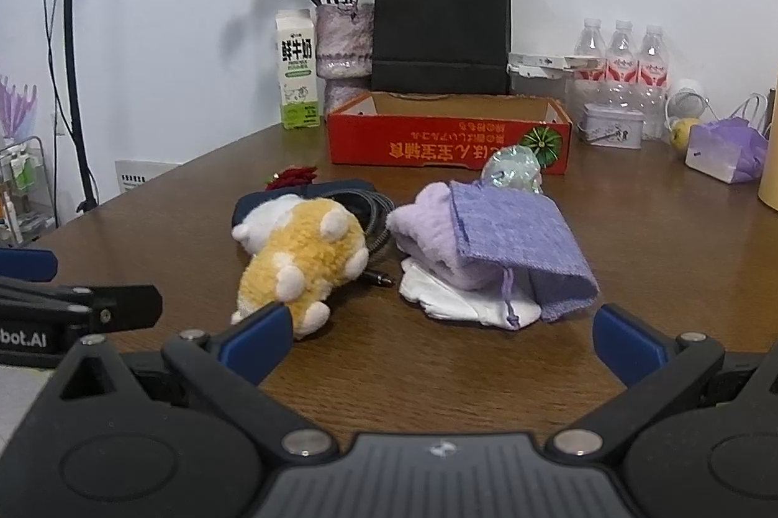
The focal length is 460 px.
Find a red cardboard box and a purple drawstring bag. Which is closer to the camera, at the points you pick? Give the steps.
Red cardboard box: pixel (382, 127), depth ≈ 60.8 cm
Purple drawstring bag: pixel (510, 227), depth ≈ 30.0 cm
Compare the depths: 30.0 < 60.8
Answer: purple drawstring bag
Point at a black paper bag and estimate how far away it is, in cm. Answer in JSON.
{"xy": [441, 12], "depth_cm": 78.9}
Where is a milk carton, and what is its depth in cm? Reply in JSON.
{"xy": [296, 35], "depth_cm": 81.7}
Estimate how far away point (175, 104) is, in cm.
112.3
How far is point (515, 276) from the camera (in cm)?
32.1
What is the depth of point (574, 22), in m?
0.84
